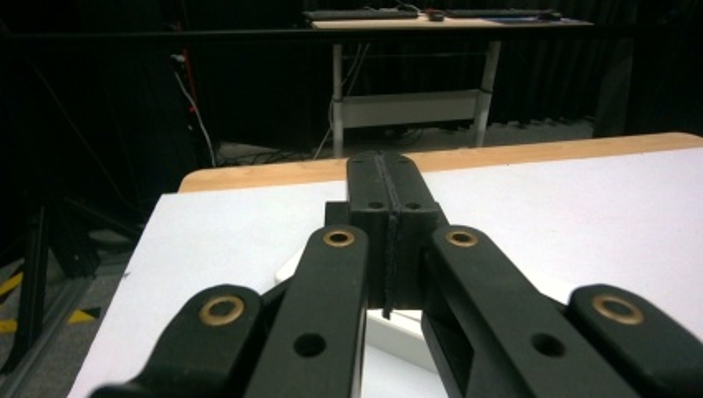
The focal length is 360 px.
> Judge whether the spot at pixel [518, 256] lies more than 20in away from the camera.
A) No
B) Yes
A) No
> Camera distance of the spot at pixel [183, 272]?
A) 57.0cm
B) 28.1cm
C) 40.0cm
B) 28.1cm
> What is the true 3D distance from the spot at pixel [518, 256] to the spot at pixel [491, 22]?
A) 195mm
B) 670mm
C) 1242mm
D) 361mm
C) 1242mm
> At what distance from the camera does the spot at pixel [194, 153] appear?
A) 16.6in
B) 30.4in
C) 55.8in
C) 55.8in
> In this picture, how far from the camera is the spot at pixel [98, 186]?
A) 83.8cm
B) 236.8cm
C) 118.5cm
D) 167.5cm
C) 118.5cm
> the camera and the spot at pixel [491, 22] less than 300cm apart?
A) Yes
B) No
A) Yes
